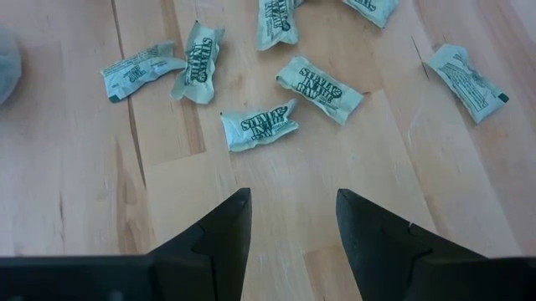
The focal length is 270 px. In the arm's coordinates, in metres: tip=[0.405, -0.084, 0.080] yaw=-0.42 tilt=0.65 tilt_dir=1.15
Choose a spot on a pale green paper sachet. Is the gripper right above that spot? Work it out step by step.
Pale green paper sachet: at (300, 78)
Going straight down, the gripper lands at: (287, 213)
Error right in the picture ~ 0.010 m
Error up in the picture ~ 0.088 m
Picture right, in the arm's axes = (cos(yaw), sin(yaw)) = (cos(-0.42), sin(-0.42)) = (0.913, -0.408)
Picture up, in the arm's axes = (-sin(yaw), cos(yaw)) = (0.408, 0.913)
Move = error right * picture right + error up * picture up = 0.010 * (0.913, -0.408) + 0.088 * (0.408, 0.913) = (0.045, 0.076) m
Target = tip + move = (0.405, -0.084) + (0.045, 0.076) = (0.450, -0.008) m
Length of the move = sqrt(0.045**2 + 0.076**2) = 0.088 m
Lined up (within 0.02 m)? 0.088 >= 0.02, so no
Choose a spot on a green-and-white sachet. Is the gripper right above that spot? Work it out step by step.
Green-and-white sachet: at (194, 86)
Going straight down, the gripper lands at: (287, 213)
Error right in the picture ~ -0.062 m
Error up in the picture ~ 0.084 m
Picture right, in the arm's axes = (cos(yaw), sin(yaw)) = (cos(-0.42), sin(-0.42)) = (0.913, -0.408)
Picture up, in the arm's axes = (-sin(yaw), cos(yaw)) = (0.408, 0.913)
Move = error right * picture right + error up * picture up = -0.062 * (0.913, -0.408) + 0.084 * (0.408, 0.913) = (-0.022, 0.102) m
Target = tip + move = (0.405, -0.084) + (-0.022, 0.102) = (0.383, 0.018) m
Length of the move = sqrt((-0.022)**2 + 0.102**2) = 0.104 m
Lined up (within 0.02 m)? 0.104 >= 0.02, so no
